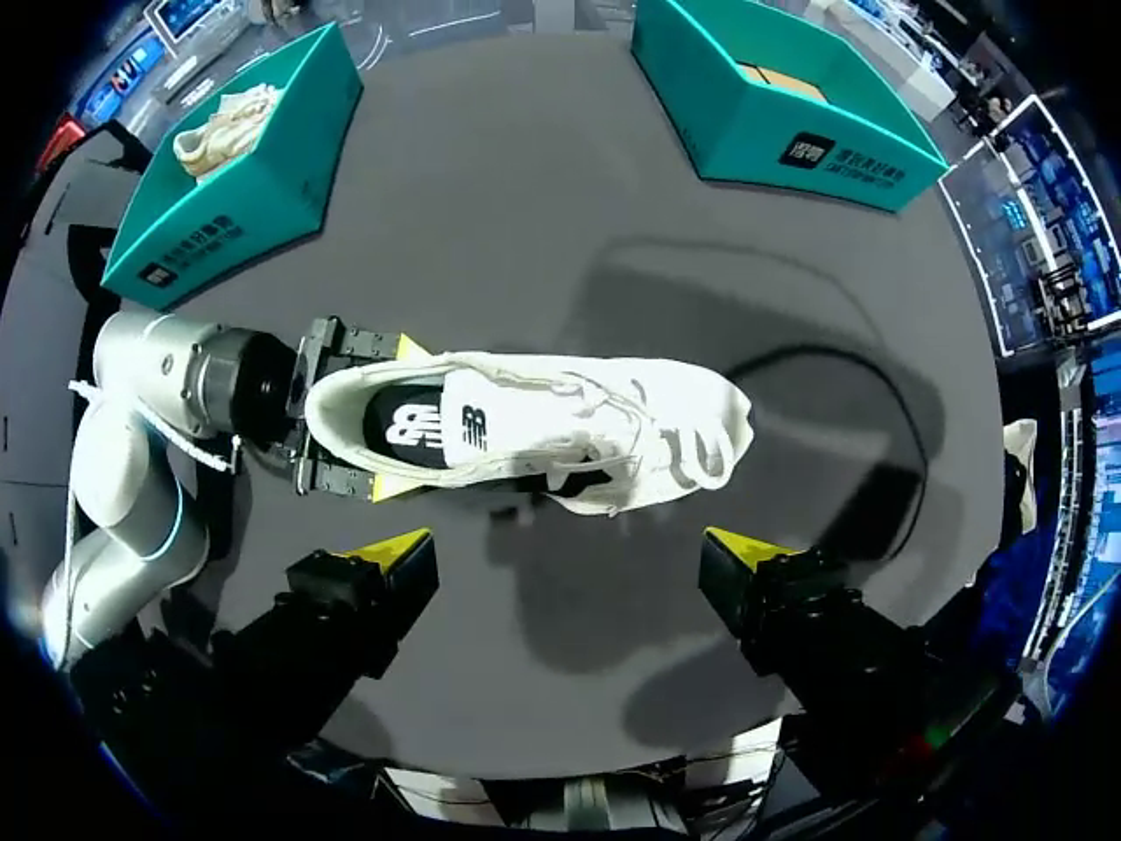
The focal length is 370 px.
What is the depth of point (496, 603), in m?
0.268
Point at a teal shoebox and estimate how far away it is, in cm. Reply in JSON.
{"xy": [773, 121], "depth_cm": 22.4}
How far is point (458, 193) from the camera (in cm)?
31.2
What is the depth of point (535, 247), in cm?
30.6
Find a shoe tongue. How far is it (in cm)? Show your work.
Position in the image: (487, 419)
Endpoints: (443, 420), (579, 397)
Size in pixels = √((579 − 443)² + (420 − 397)²) = 138 px
True size ≈ 7.3 cm
Depth = focal length × true size / size in pixels = 370 × 7.3 / 138 = 19.6 cm
